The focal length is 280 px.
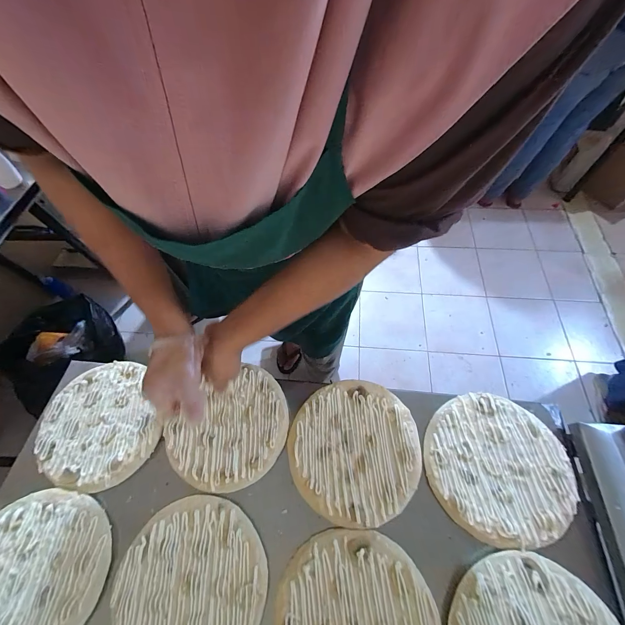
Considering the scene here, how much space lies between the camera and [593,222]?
157.5cm

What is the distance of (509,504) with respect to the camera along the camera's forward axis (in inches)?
15.79

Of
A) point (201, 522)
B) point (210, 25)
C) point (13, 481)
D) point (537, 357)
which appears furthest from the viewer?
point (537, 357)

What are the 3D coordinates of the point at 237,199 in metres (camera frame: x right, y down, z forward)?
(-0.042, -0.064, 0.161)

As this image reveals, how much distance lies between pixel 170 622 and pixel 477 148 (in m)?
0.61

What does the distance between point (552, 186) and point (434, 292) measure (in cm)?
106.1

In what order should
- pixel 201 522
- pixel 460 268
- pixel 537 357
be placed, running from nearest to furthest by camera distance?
pixel 201 522 < pixel 537 357 < pixel 460 268

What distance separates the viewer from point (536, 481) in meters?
0.41

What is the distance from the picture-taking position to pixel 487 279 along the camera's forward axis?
4.717ft

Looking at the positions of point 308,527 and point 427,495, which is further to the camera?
point 427,495

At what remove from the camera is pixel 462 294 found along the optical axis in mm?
1413

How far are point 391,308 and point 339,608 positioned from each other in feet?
3.79

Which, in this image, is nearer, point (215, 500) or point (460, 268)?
point (215, 500)

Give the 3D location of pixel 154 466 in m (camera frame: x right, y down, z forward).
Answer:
(-0.260, 0.254, 0.467)

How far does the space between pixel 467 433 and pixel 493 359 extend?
3.126 ft

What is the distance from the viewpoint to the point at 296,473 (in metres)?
0.44

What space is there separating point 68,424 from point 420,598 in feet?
1.95

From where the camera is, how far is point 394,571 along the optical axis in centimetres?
37.4

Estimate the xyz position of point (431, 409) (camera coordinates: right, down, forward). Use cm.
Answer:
(22.0, 18.1, 52.5)

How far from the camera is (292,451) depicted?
0.45 m

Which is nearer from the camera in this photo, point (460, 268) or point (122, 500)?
point (122, 500)

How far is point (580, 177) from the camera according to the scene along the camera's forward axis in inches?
62.01

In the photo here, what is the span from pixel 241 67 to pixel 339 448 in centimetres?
46.2
